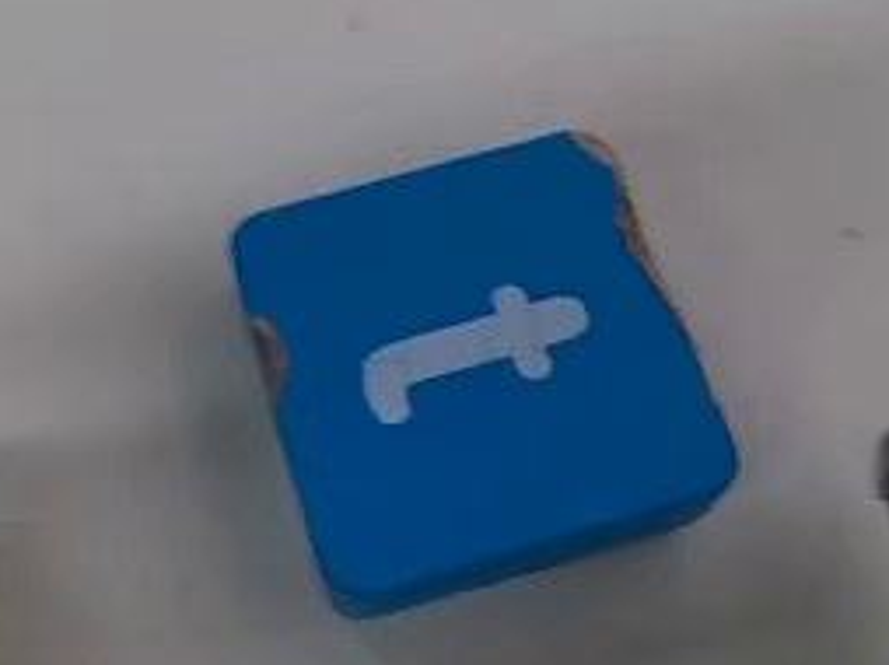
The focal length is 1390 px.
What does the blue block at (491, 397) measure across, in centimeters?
3.0 centimeters.

